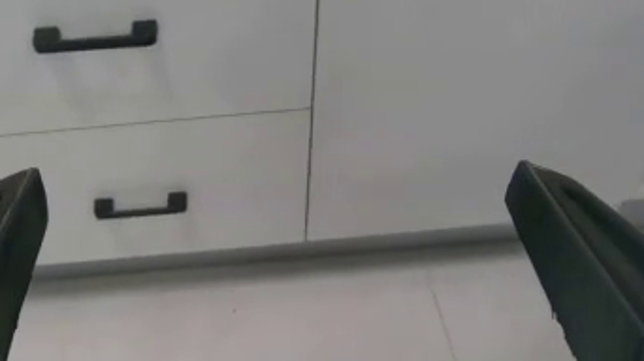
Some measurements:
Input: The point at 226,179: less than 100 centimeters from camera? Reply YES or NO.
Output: YES.
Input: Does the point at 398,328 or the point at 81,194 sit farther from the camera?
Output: Looks like the point at 398,328.
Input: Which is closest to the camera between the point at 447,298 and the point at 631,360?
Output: Looks like the point at 631,360.
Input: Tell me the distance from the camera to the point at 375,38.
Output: It's 53 centimeters away.
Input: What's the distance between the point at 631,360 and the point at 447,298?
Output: Roughly 71 centimeters in a straight line.
